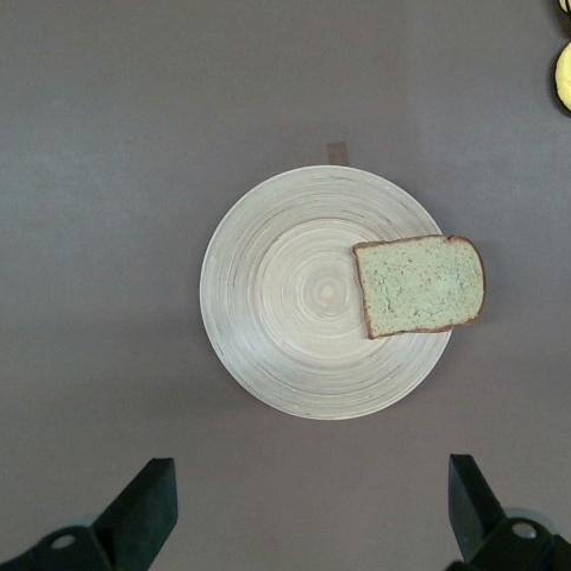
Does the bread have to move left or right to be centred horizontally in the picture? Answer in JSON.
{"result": "left"}

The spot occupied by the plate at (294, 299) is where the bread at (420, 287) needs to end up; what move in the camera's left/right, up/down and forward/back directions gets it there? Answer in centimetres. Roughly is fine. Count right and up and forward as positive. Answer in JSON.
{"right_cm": -15, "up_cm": -1, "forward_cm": 5}

